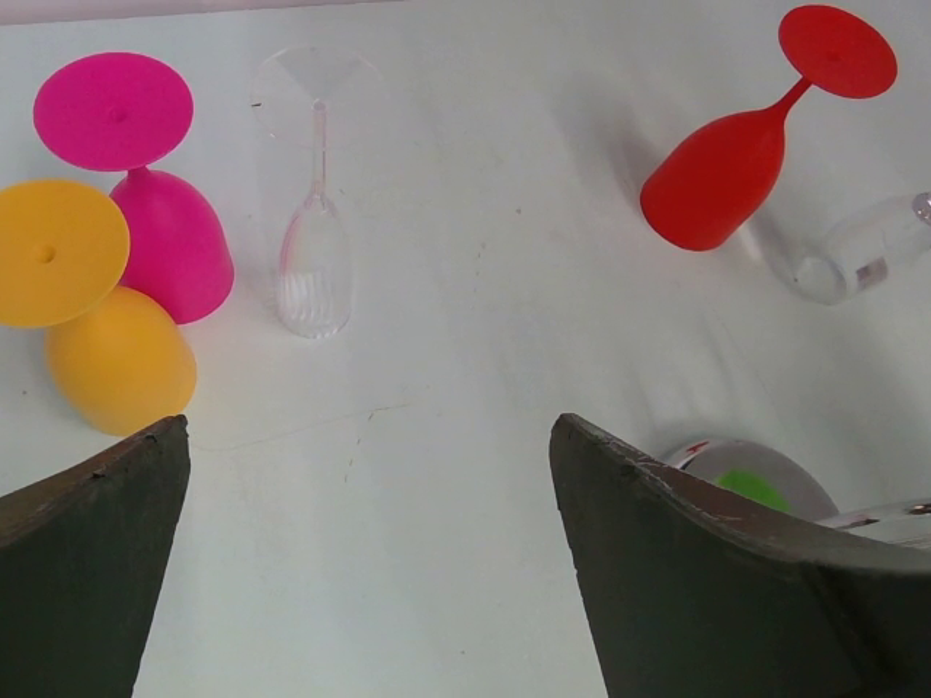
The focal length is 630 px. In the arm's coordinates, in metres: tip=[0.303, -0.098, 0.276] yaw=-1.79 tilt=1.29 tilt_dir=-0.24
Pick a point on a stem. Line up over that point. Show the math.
Stem: pixel (320, 105)
Going straight down, the gripper lands at: (332, 553)
Gap right in the image ≈ -0.016 m
Gap up in the image ≈ 0.168 m
Image right, in the arm's axes = (cos(yaw), sin(yaw)) = (cos(-1.79), sin(-1.79)) = (-0.217, -0.976)
Image up, in the arm's axes = (-sin(yaw), cos(yaw)) = (0.976, -0.217)
Move = gap right × image right + gap up × image up = -0.016 × (-0.217, -0.976) + 0.168 × (0.976, -0.217) = (0.167, -0.021) m
Target = tip + move = (0.303, -0.098) + (0.167, -0.021) = (0.470, -0.119) m
Distance to move = √(0.167² + (-0.021)²) = 0.168 m
Lined up before the move (within 0.02 m)? 0.168 ≥ 0.02, so no
